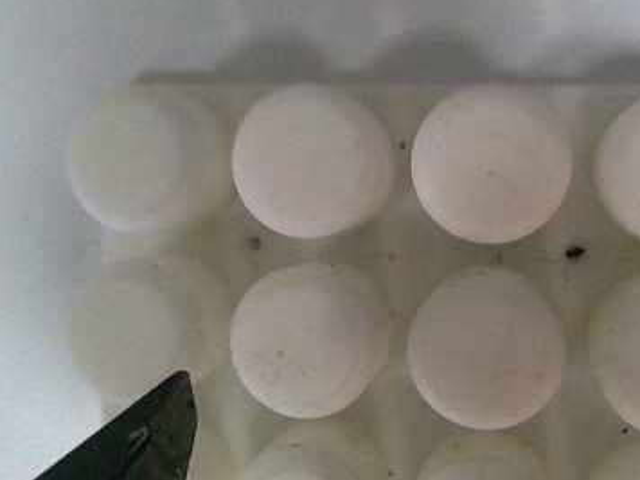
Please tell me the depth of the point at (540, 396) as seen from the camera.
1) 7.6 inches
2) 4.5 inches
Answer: 2
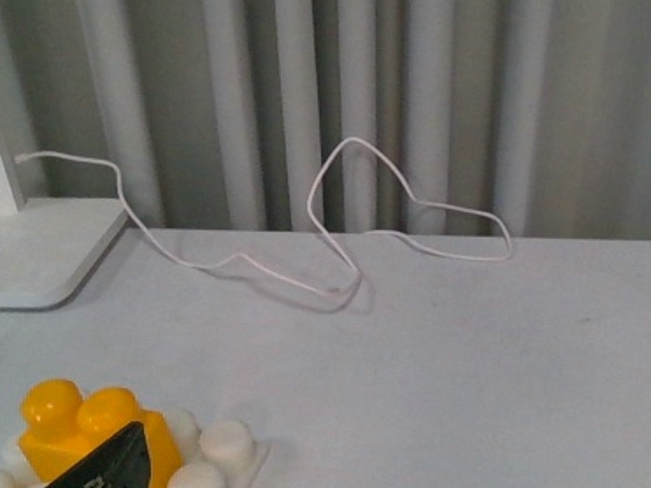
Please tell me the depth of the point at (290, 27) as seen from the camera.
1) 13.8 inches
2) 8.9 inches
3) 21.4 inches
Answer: 3
